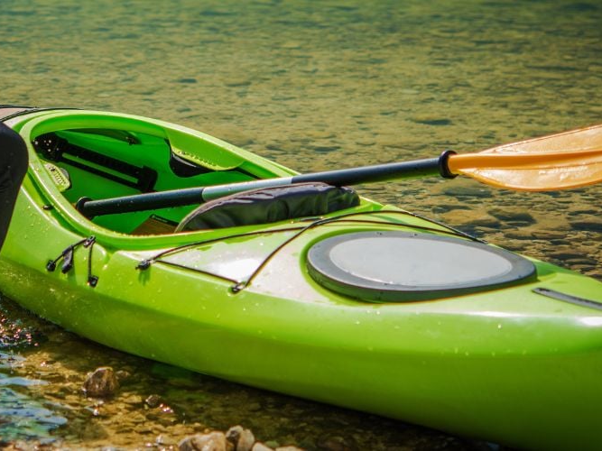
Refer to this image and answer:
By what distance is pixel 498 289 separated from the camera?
292cm

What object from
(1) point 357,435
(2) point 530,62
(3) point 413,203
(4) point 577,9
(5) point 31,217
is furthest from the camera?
(4) point 577,9

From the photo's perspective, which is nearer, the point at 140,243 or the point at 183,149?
the point at 140,243

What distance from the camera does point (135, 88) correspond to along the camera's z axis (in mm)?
7570

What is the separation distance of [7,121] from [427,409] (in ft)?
7.04

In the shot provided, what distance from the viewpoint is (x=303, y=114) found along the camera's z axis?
695 cm

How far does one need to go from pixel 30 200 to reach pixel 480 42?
21.1 feet

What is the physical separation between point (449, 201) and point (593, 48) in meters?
4.60

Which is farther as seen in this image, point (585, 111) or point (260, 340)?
point (585, 111)

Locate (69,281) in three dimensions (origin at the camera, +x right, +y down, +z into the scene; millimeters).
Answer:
(-733, 178, 3502)

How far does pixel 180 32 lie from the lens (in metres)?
9.96

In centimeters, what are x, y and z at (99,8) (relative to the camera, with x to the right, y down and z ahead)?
(-205, -221, 1129)

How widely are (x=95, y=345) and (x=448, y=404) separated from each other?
4.17 feet

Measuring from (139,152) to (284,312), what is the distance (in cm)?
159

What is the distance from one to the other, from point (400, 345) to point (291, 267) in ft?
1.57

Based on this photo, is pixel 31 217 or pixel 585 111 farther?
pixel 585 111

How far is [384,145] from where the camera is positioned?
622 cm

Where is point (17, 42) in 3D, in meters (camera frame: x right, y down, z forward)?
(-2.37, -1.53, 9.29)

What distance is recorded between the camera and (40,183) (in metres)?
3.78

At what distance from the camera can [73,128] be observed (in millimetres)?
4246

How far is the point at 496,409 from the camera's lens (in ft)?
9.06

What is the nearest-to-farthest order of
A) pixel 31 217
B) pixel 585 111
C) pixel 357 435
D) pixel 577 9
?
pixel 357 435 → pixel 31 217 → pixel 585 111 → pixel 577 9

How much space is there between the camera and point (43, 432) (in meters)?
2.92
